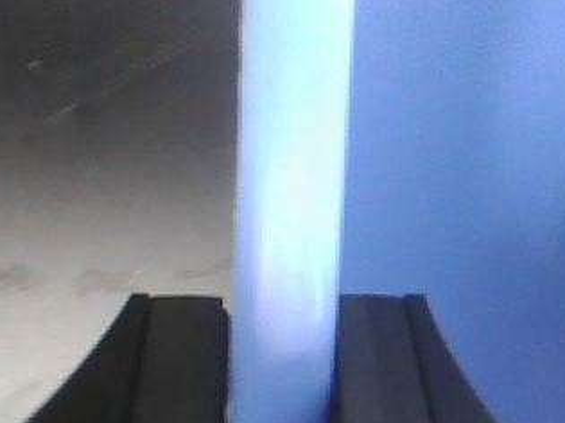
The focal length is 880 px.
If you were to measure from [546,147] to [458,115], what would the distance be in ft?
0.059

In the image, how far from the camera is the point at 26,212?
25.7cm

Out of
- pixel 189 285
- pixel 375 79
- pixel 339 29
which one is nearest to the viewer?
pixel 339 29

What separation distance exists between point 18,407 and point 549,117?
180mm

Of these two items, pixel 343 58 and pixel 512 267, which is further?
pixel 512 267

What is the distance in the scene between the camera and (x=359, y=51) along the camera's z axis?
162mm

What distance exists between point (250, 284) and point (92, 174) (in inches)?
7.34

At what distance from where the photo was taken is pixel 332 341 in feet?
0.295

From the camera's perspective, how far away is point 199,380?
0.089 meters

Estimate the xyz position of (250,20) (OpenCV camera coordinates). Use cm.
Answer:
(-0.3, -1.8, 8.1)

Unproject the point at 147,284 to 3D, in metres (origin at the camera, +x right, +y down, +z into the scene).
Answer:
(-0.042, 0.023, 0.281)

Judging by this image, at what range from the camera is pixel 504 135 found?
167 mm

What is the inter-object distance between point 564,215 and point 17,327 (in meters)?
0.164

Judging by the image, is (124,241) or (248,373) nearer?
(248,373)

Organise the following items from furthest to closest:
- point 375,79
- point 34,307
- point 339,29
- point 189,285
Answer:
point 189,285 > point 34,307 > point 375,79 > point 339,29

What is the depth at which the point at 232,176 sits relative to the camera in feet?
0.939

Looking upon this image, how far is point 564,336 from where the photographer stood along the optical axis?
0.565 ft

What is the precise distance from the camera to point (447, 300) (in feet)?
0.559

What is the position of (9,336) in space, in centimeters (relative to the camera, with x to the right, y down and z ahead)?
(-7.9, 3.6, 26.3)

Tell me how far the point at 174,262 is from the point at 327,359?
20.0 cm

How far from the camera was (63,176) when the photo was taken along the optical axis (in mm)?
259

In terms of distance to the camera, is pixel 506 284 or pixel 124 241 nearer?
pixel 506 284

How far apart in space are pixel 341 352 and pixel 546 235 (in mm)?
92
